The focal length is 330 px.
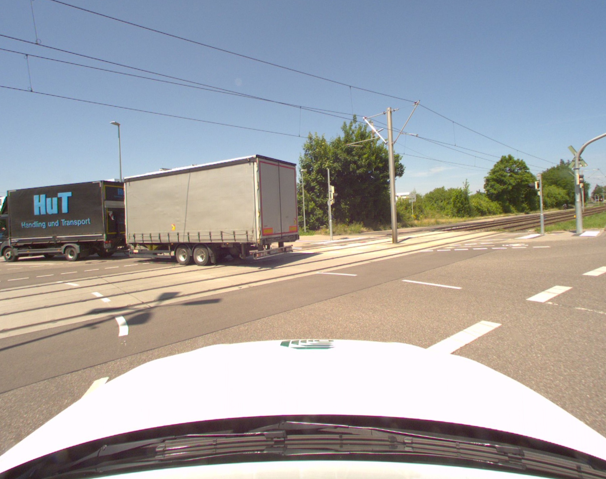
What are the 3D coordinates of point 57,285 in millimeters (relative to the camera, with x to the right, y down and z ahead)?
(-7220, 1308, 9740)

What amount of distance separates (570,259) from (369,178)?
937 inches

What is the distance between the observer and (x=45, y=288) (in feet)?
30.2

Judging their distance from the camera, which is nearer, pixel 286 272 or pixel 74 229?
pixel 286 272

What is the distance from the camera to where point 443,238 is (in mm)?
18436

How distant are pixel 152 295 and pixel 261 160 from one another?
518 centimetres

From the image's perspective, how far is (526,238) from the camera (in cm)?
1593

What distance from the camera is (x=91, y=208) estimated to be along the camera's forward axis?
1519cm

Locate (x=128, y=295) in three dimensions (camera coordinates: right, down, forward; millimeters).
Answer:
(-4140, 1291, 7860)

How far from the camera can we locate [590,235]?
1559 cm

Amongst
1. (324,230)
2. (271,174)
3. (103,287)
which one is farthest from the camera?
(324,230)

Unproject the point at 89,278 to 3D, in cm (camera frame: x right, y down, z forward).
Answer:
(-694, 123, 1072)

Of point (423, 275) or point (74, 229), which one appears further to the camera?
point (74, 229)

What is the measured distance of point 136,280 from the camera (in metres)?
9.93

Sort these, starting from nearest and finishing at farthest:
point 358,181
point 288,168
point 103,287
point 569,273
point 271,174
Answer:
1. point 569,273
2. point 103,287
3. point 271,174
4. point 288,168
5. point 358,181

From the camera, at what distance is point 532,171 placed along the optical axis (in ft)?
238

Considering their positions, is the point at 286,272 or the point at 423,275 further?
the point at 286,272

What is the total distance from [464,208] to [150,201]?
45.6m

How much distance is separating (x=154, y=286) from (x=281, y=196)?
484 centimetres

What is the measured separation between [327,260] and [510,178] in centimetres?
5882

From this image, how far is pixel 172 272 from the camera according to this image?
11253 millimetres

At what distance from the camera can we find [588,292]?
572cm

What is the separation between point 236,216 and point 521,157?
227 ft
